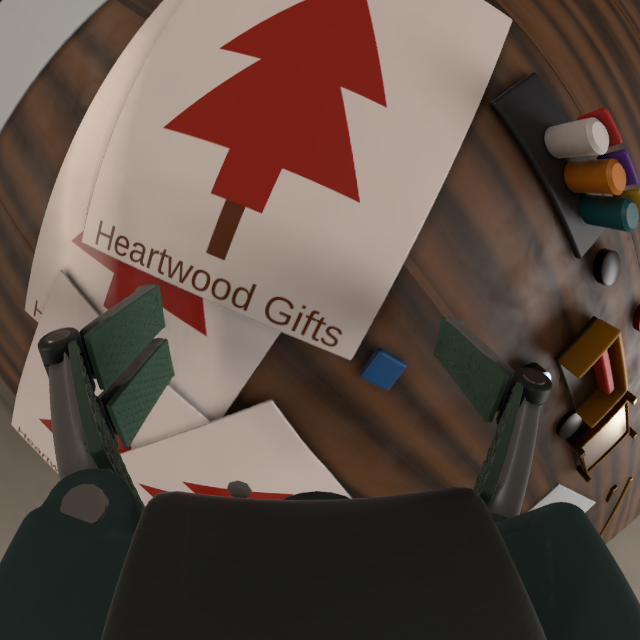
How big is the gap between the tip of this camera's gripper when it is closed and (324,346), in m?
0.034

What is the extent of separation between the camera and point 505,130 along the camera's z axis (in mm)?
158

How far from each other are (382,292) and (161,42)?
234mm

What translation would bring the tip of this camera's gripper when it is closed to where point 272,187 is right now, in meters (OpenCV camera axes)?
(-0.018, -0.087, -0.006)

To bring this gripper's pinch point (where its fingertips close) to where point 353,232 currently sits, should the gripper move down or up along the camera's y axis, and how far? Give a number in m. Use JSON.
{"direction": "up", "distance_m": 0.061}

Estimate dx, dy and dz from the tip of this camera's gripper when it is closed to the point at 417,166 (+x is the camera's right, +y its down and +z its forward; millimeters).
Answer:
(69, -102, -10)

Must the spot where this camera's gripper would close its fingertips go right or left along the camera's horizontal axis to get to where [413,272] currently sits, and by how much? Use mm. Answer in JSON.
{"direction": "right", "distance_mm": 71}

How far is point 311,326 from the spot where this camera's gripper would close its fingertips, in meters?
0.026

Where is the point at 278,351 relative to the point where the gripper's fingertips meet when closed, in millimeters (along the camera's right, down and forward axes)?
(-19, 13, 38)

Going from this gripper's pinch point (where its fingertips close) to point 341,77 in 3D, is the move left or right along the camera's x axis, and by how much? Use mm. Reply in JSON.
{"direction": "right", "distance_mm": 23}

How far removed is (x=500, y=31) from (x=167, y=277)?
11.88 inches

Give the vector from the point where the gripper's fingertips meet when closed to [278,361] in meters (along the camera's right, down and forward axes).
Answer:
(-0.019, 0.021, 0.041)

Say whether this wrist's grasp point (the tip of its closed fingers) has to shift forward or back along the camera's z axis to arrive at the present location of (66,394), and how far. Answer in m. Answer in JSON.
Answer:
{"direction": "back", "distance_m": 0.105}

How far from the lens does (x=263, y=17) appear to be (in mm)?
127

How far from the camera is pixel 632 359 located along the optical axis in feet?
0.740

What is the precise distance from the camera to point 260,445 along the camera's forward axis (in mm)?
231

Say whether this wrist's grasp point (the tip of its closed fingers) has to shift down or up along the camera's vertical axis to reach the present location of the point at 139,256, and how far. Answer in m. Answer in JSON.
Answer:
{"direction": "up", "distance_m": 0.052}

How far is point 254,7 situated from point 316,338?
234 millimetres

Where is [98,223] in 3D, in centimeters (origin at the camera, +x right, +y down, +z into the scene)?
(-15.7, -6.9, 17.2)

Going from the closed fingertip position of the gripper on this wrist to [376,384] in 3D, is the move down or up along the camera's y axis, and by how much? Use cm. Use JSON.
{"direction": "down", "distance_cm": 3.7}
